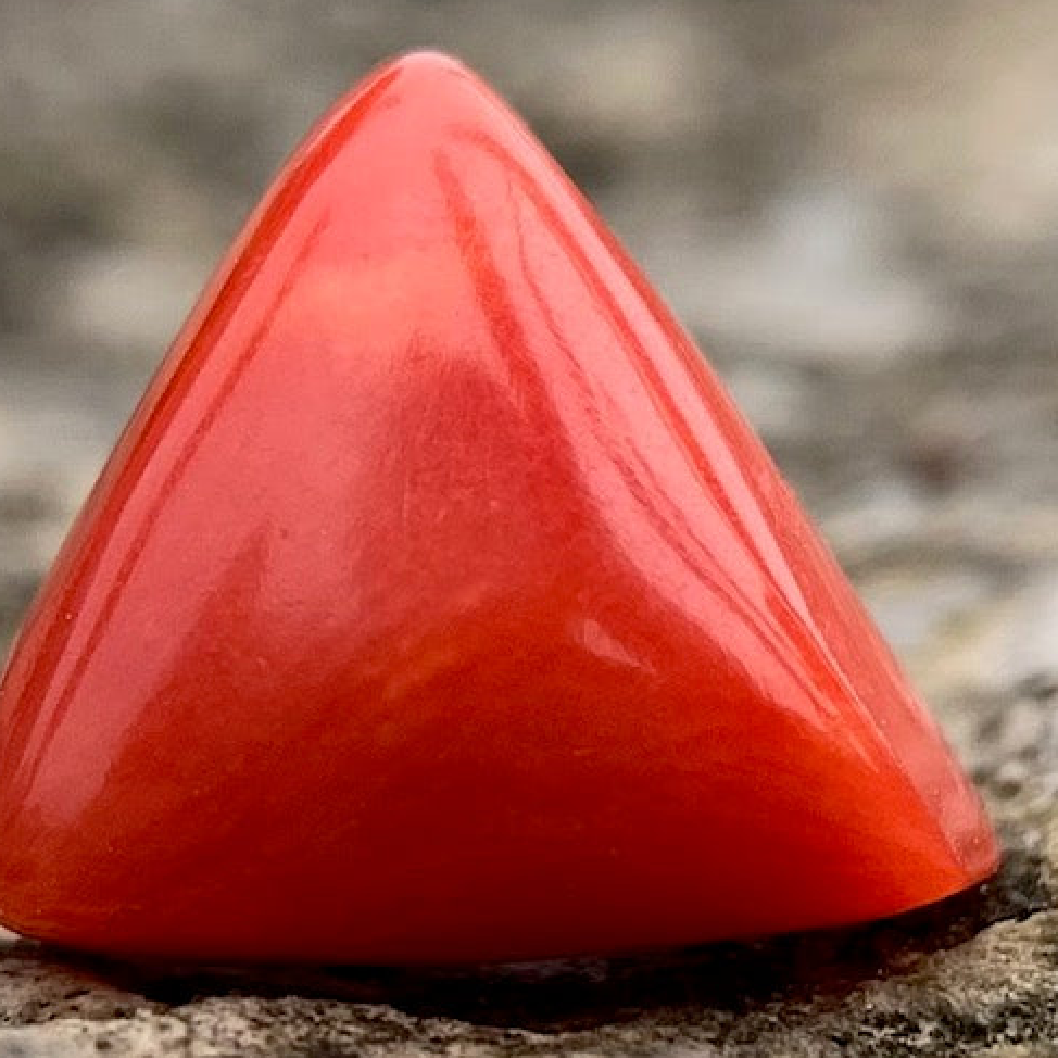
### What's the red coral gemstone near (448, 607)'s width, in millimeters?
To grasp the red coral gemstone near (448, 607), the gripper must open about 11 millimeters.

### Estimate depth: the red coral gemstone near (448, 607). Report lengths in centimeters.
In camera coordinates, the red coral gemstone near (448, 607) has a depth of 4.5 centimeters.

